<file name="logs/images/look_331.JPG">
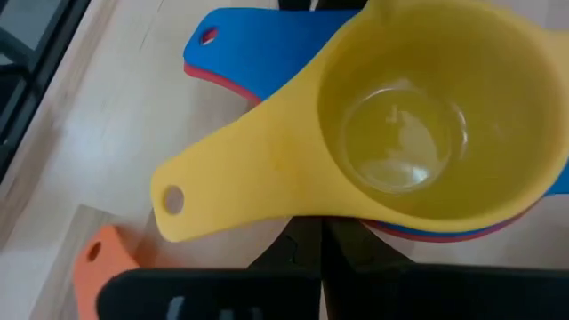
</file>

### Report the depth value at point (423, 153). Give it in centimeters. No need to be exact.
Roughly 13 cm.

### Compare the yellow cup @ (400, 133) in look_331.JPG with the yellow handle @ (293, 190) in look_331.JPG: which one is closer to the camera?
Closer: the yellow handle

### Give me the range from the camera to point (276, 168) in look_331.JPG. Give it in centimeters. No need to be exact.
Maybe 9 cm.

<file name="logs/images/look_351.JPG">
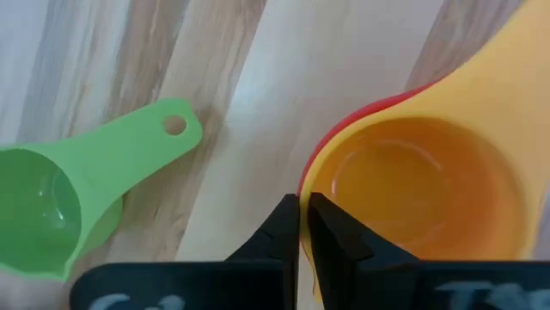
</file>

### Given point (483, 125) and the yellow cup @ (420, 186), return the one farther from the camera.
The more distant is the yellow cup @ (420, 186).

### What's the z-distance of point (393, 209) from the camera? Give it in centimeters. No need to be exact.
Roughly 13 cm.

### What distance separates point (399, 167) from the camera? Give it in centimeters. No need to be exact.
I'd estimate 13 cm.

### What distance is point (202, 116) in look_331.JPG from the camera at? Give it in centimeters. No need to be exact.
It's about 16 cm away.

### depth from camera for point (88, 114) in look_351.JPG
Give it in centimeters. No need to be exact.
18 cm from the camera.

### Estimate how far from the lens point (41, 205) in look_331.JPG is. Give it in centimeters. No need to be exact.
Its depth is about 16 cm.

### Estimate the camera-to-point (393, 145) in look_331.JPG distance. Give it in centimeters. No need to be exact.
It's roughly 13 cm from the lens.

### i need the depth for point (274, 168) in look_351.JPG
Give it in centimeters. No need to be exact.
Its depth is about 17 cm.

